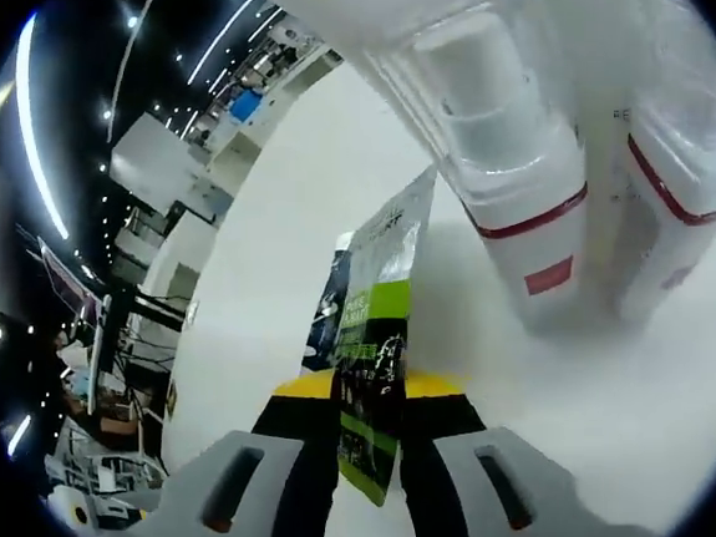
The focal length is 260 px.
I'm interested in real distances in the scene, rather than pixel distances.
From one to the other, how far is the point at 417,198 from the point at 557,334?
0.301 feet

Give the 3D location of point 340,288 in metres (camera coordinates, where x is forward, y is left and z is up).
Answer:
(0.167, 0.011, -0.013)

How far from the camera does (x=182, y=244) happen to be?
162.3cm

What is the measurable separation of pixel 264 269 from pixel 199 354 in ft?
0.613

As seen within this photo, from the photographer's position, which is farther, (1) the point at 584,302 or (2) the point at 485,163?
(1) the point at 584,302

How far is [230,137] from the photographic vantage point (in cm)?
260.1

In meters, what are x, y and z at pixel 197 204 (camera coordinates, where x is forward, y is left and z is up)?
(3.772, 2.729, 1.037)

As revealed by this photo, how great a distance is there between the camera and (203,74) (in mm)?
3605

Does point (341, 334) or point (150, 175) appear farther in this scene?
point (150, 175)

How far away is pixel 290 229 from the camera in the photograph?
29.6cm

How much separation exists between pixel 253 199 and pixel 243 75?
5.701m

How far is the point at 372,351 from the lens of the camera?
11.0 centimetres

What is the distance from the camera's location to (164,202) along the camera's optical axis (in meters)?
3.454

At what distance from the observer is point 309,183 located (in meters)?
0.322

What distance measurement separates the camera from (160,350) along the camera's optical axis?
134.7 centimetres

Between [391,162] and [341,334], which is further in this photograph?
[391,162]

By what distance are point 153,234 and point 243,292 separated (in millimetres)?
5671

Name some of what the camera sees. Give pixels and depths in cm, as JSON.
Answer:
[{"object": "table", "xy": [278, 273], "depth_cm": 26.9}, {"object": "sachet", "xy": [377, 335], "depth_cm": 11.0}]
